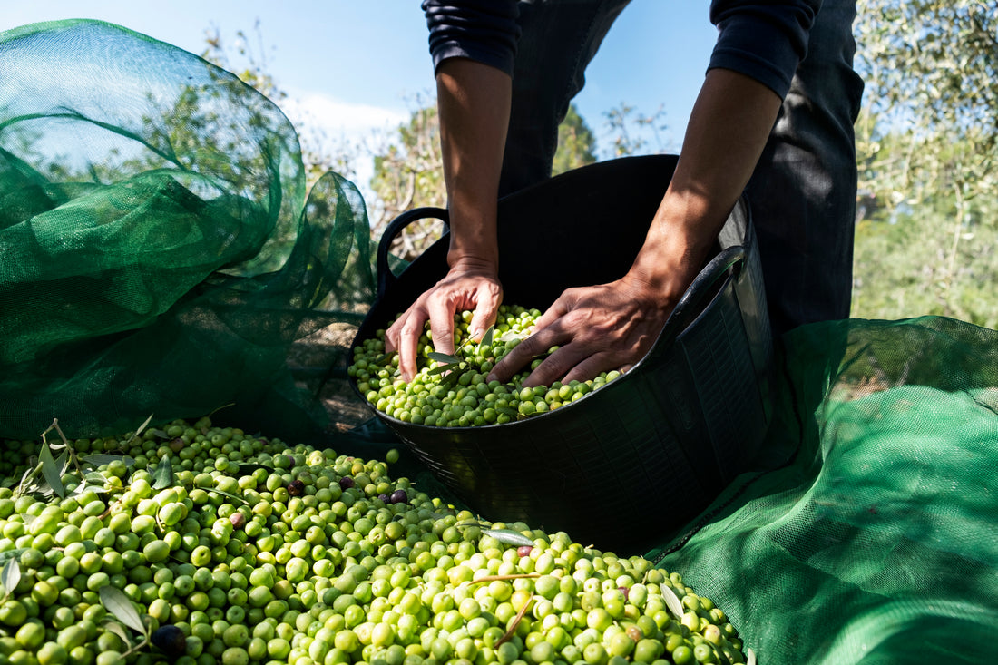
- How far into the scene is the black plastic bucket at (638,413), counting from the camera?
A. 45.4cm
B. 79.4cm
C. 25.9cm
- B. 79.4cm
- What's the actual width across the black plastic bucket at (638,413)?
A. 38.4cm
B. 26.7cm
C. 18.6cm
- A. 38.4cm
